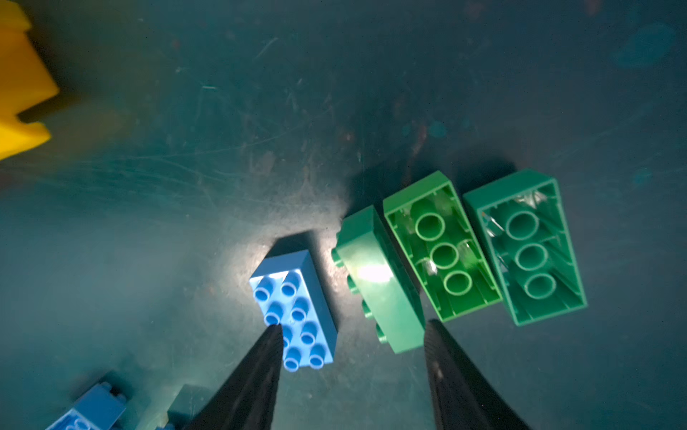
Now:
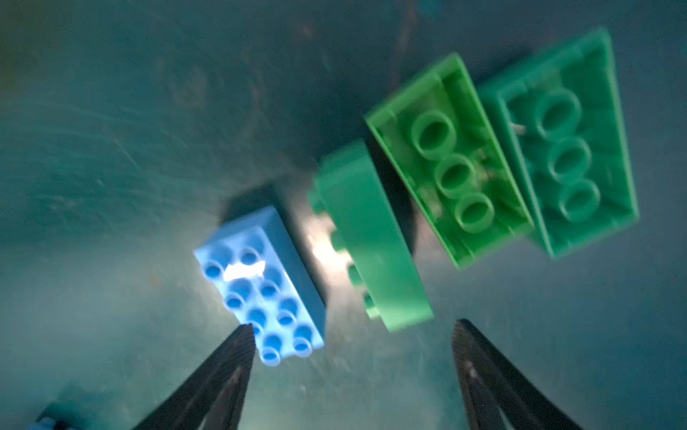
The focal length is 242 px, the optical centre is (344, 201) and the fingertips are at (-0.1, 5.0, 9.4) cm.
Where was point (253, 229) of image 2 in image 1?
[293, 270]
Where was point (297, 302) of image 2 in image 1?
[317, 326]
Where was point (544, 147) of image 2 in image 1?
[511, 242]
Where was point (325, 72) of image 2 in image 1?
[358, 164]
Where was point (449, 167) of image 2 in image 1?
[439, 246]
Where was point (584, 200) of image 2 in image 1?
[543, 284]
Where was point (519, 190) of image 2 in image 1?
[491, 273]
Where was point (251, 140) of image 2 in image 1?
[299, 202]
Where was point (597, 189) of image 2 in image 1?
[552, 278]
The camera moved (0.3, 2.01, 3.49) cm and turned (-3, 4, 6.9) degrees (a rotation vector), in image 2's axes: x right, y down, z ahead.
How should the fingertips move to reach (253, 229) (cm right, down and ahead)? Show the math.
Same point in image 1: (293, 270)
Lens distortion: small, but non-square pixels can throw off triangulation
Estimated depth ≈ 9.4 cm
Right of the camera = (x - centre x) × depth / focal length = (253 - 344) × 9.4 / 242 = -3.5 cm
Down from the camera = (y - centre y) × depth / focal length = (229 - 201) × 9.4 / 242 = 1.1 cm
From the fingertips = (right, down, depth) - fingertips = (-3.5, 1.1, 9.4) - (-0.1, 5.0, 9.4) = (-3.4, -3.9, 0.0) cm
Between the fingers? no
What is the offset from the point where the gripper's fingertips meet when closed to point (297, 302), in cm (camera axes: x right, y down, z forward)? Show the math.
Same point in image 1: (317, 326)
Lens distortion: small
Without the rotation = (317, 326) rotated by (3, -4, -6.9) degrees = (315, 315)
Disparity in x = 315 - 297 = 18 px
Pixels from centre = 315 - 344 = -29 px
Depth = (focal length × move right - pixels from centre × move ahead) / disparity = (242 × 0.3 - (-29) × 3.49) / 18 = (72.6 - (-101.21)) / 18 = 173.81 / 18 = 9.7 cm
Right of the camera ≈ -1.9 cm
Down from the camera ≈ 3.8 cm
From the fingertips = (right, down, depth) - fingertips = (-1.9, 3.8, 9.7) - (-0.1, 5.0, 9.4) = (-1.8, -1.2, 0.3) cm
Between the fingers? maybe
